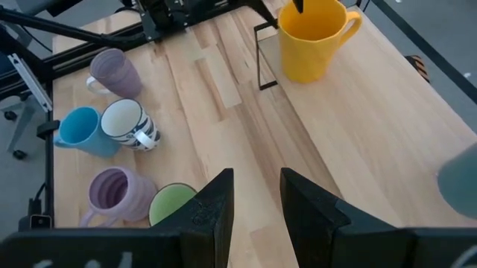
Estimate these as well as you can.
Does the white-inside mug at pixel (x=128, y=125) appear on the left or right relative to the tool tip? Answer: left
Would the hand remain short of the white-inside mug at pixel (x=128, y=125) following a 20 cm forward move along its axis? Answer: yes
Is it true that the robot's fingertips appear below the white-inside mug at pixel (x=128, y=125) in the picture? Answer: yes
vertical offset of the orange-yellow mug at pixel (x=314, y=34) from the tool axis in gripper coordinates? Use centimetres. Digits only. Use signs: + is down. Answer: -7
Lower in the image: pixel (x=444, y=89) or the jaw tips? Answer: the jaw tips
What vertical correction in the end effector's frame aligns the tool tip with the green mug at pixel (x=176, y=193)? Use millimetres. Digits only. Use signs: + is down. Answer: 181
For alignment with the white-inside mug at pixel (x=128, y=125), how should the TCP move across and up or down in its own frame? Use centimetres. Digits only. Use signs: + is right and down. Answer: -21, 9
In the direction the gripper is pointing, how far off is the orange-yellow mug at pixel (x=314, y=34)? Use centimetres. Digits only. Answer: 31
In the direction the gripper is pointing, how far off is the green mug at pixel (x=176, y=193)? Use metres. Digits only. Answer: 0.25
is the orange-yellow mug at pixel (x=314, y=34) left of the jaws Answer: no
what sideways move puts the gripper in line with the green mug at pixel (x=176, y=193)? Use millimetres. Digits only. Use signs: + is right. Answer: -113
